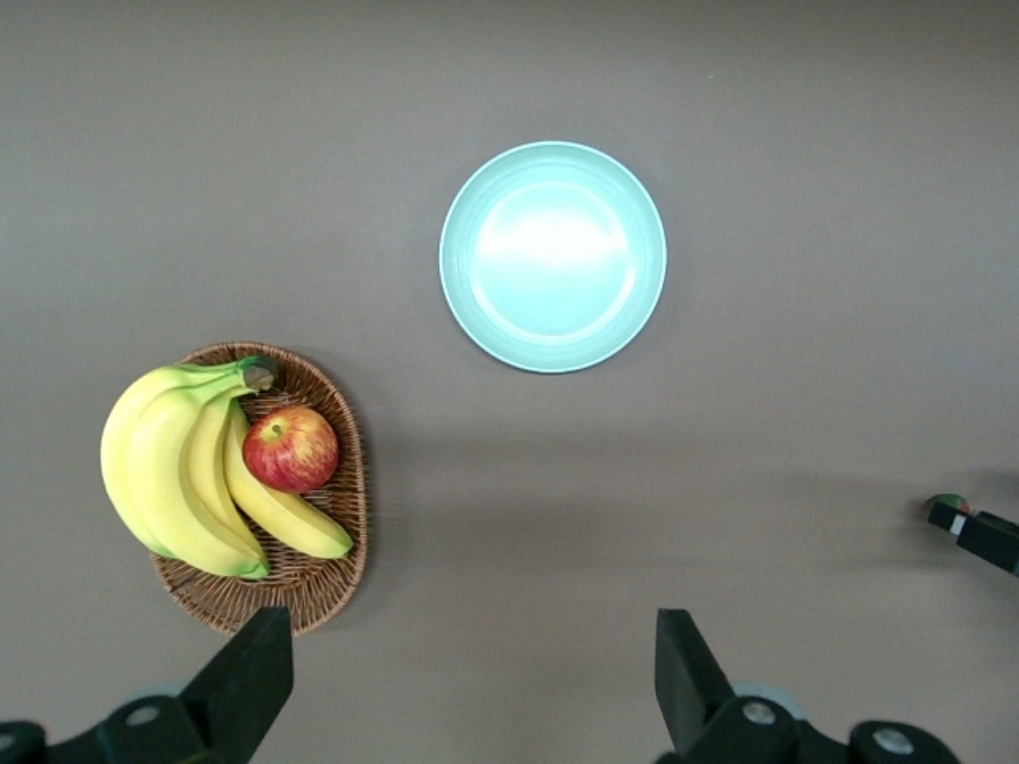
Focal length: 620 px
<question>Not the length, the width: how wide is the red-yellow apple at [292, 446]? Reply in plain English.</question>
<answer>Width-wise, the red-yellow apple at [292, 446] comes in at 0.071m.</answer>
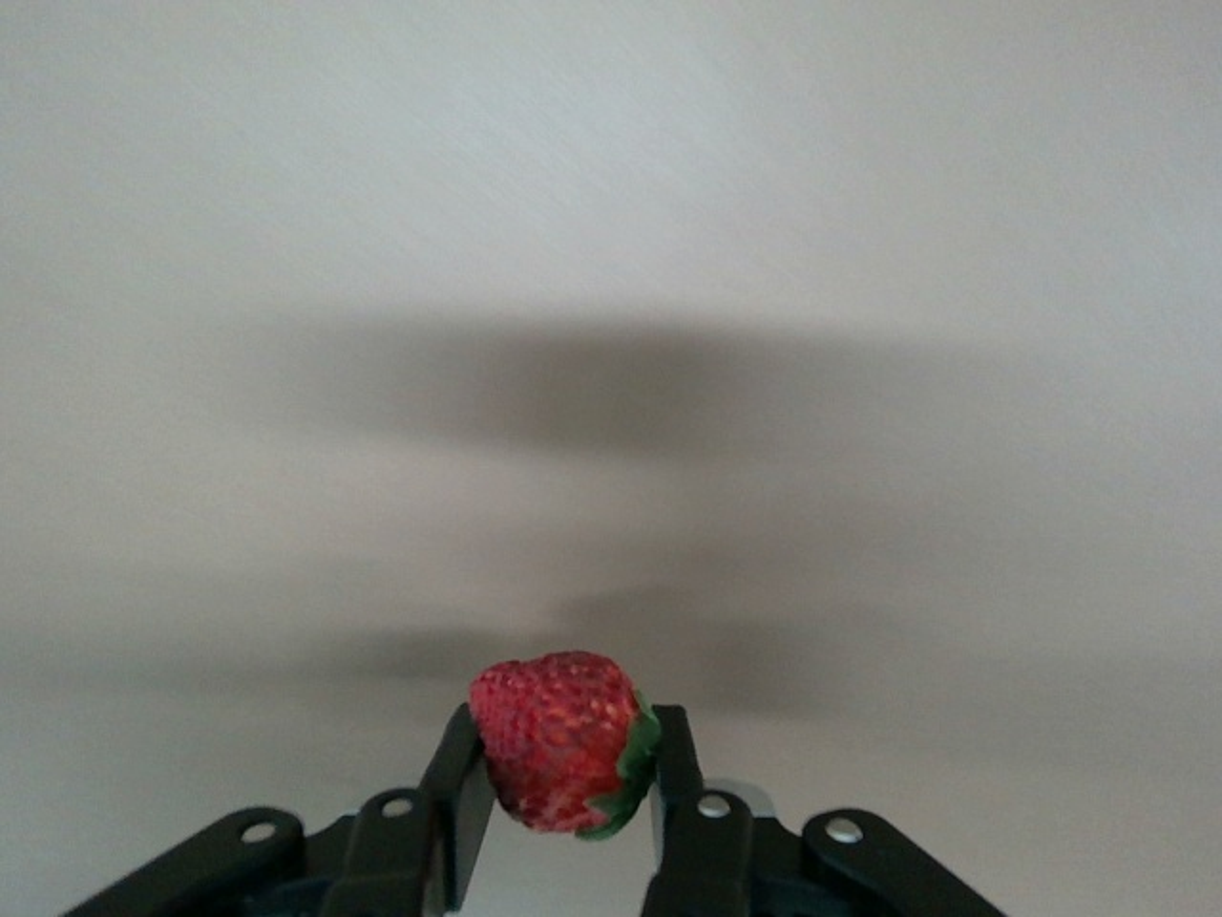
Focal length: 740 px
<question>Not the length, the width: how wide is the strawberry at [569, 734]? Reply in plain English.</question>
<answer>Width-wise, the strawberry at [569, 734] comes in at 0.034m.</answer>
